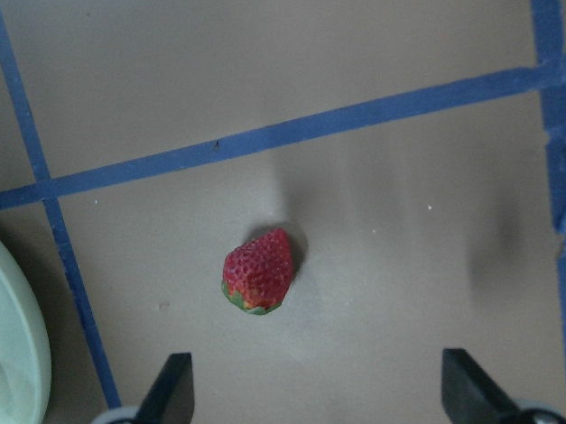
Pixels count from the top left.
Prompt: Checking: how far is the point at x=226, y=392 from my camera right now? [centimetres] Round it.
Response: 22

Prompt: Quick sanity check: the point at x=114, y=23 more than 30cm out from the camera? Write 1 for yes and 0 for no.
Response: 0

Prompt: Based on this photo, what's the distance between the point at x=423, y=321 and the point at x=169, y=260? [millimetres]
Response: 127

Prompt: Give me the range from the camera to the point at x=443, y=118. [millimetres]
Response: 169

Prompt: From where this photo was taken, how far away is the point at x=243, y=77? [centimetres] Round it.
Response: 18

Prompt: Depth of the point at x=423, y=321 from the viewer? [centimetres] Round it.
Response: 19

